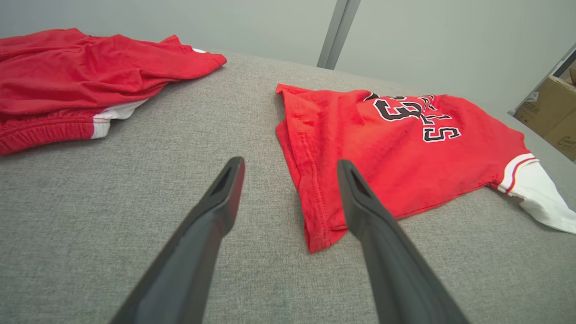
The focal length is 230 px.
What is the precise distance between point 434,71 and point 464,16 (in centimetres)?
17.0

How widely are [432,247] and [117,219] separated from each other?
0.824 ft

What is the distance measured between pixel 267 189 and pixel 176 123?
0.114m

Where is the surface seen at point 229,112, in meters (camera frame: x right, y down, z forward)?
(-0.065, -0.056, 0.258)

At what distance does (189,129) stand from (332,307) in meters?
0.194

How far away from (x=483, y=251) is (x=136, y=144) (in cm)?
33.0

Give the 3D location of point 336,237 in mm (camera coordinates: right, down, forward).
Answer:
(38, 59, 186)

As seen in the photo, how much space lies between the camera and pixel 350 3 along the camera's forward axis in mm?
612

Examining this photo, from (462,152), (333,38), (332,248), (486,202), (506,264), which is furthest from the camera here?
(333,38)

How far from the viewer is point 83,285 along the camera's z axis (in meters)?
0.131

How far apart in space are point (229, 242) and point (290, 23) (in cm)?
62.1

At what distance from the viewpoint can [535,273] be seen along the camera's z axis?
0.726 feet

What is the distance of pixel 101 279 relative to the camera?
0.135 metres

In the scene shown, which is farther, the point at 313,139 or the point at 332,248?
the point at 313,139

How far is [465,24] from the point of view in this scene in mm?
671

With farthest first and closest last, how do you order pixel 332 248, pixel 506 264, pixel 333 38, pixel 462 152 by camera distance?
1. pixel 333 38
2. pixel 462 152
3. pixel 506 264
4. pixel 332 248

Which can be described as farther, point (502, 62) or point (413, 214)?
point (502, 62)

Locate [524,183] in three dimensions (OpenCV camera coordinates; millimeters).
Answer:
(273, 26, 266)

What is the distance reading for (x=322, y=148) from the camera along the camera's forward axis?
8.75 inches

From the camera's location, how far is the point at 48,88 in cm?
17.2

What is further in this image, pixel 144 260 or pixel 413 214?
pixel 413 214

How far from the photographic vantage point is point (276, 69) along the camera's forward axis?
1.222 ft

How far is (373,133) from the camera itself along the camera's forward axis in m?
0.253
